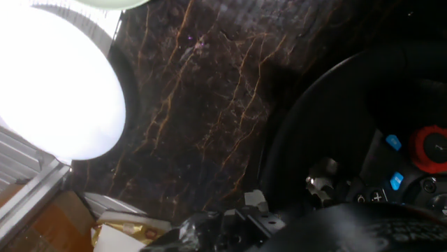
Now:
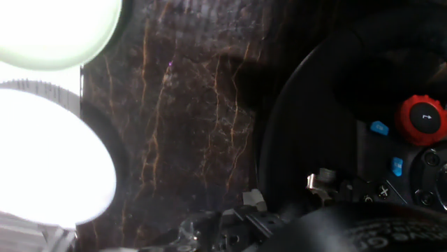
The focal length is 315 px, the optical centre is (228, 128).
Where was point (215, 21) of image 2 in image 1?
[261, 5]
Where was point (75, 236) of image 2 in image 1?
[69, 171]
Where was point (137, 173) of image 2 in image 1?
[143, 128]
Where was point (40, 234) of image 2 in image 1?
[36, 160]
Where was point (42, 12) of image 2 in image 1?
out of view
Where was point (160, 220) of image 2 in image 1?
[151, 179]
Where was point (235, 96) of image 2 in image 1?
[256, 83]
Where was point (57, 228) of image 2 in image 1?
[54, 158]
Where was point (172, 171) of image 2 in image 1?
[176, 136]
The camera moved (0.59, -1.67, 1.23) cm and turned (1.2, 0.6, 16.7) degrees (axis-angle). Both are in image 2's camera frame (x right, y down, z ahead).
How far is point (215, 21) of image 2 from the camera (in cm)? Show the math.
Same point in image 1: (261, 5)
Lens distortion: small
Corrected for the turn = (261, 5) rotated by (-1.2, -0.6, -16.7) degrees = (222, 9)
Disparity in y = 9 - 21 = -12 px
Pixels from centre = 9 - 128 = -119 px
Depth = (focal length * move down - pixels from centre * move ahead) / disparity = (315 * (-1.67) - (-119) * 1.23) / (-12) = (-526.05 - (-146.37)) / (-12) = -379.68 / (-12) = 31.6 cm
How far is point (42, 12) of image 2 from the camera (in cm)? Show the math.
Same point in image 1: out of view, so can't triangulate
Estimated depth ≈ 31.8 cm
